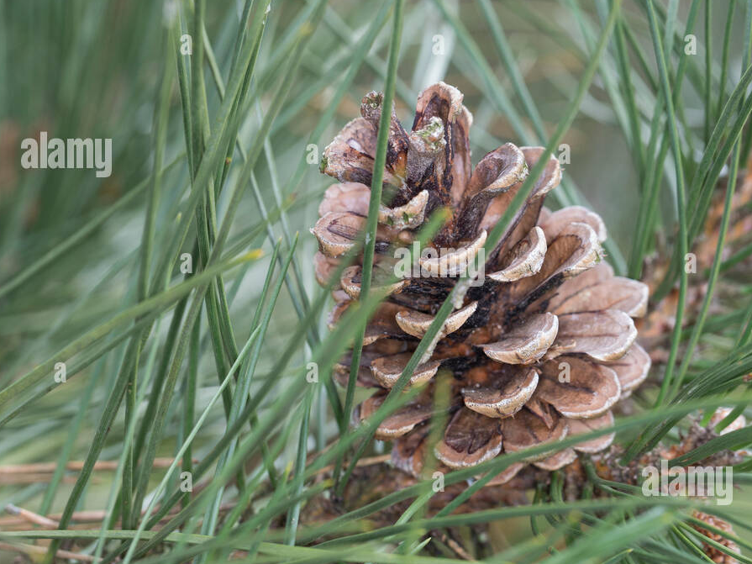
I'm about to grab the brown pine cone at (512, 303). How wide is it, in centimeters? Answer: ~4.6cm.
